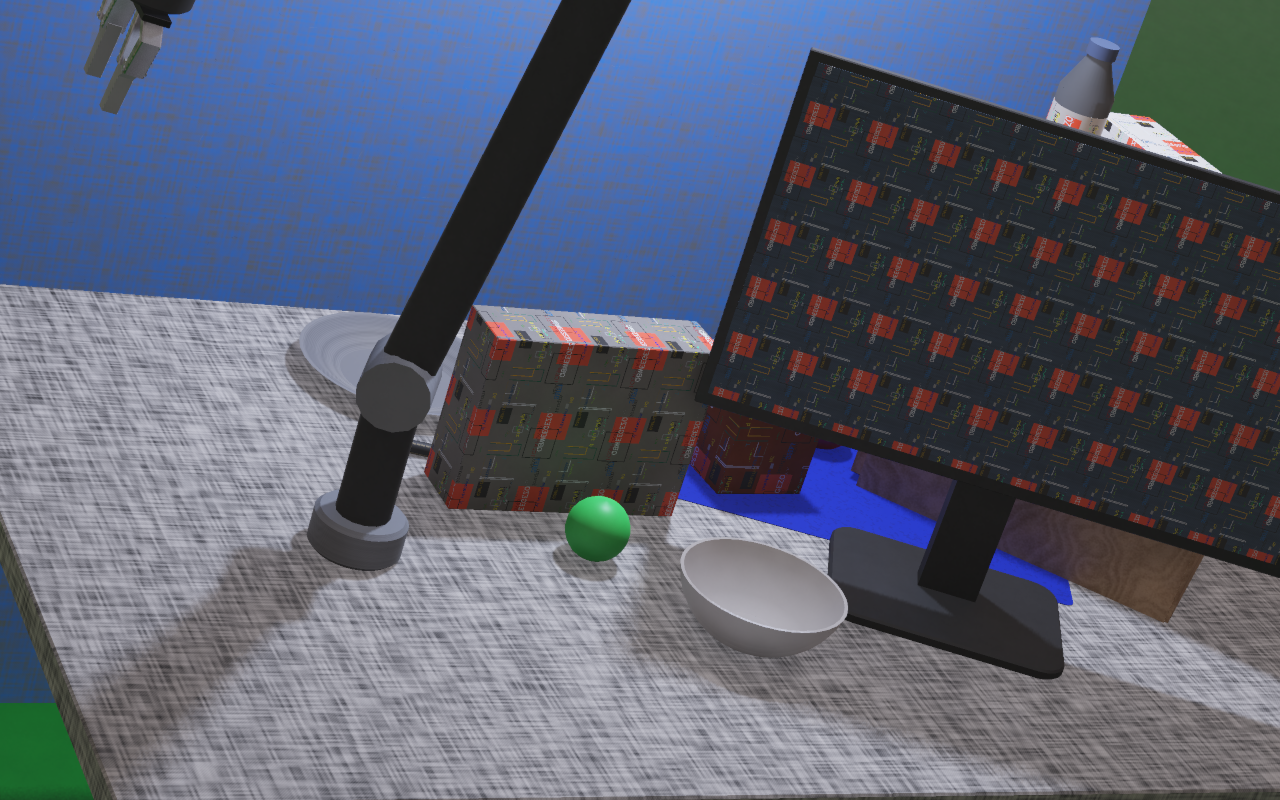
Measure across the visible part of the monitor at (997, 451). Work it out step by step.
Real size: about 46.8 cm
Edges: (938, 647), (1095, 135)
Size in the image = sqrt((1095 - 938)^2 + (647 - 135)^2) = 536 px
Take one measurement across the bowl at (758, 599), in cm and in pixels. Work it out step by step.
Real size: about 14.2 cm
Edges: (680, 573), (838, 626)
Size in the image = sqrt((838 - 680)^2 + (626 - 573)^2) = 167 px
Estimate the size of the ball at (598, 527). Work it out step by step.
Real size: about 5.6 cm
Edges: (598, 496), (598, 561)
Size in the image = 561 - 496 = 65 px
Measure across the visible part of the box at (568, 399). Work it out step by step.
Real size: about 18.1 cm
Edges: (560, 512), (575, 312)
Size in the image = sqrt((575 - 560)^2 + (512 - 312)^2) = 201 px
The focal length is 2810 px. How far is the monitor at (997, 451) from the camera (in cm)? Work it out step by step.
Distance = focal length * real size / size in the image = 2810 * 46.8 / 536 = 245.4 cm
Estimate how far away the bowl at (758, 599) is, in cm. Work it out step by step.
Distance = focal length * real size / size in the image = 2810 * 14.2 / 167 = 238.9 cm
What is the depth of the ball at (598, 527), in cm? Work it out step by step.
Distance = focal length * real size / size in the image = 2810 * 5.6 / 65 = 242.1 cm
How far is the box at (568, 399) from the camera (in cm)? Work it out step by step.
Distance = focal length * real size / size in the image = 2810 * 18.1 / 201 = 253.0 cm
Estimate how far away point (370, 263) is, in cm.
304.4
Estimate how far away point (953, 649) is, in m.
2.470
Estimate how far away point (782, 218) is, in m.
2.406
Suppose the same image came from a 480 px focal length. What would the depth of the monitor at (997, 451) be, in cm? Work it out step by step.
Distance = focal length * real size / size in the image = 480 * 46.8 / 536 = 41.9 cm
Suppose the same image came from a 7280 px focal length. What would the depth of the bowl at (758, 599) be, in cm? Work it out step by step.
Distance = focal length * real size / size in the image = 7280 * 14.2 / 167 = 619.0 cm
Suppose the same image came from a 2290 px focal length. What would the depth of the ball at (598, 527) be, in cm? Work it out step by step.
Distance = focal length * real size / size in the image = 2290 * 5.6 / 65 = 197.3 cm
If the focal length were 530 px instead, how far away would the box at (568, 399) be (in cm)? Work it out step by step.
Distance = focal length * real size / size in the image = 530 * 18.1 / 201 = 47.7 cm
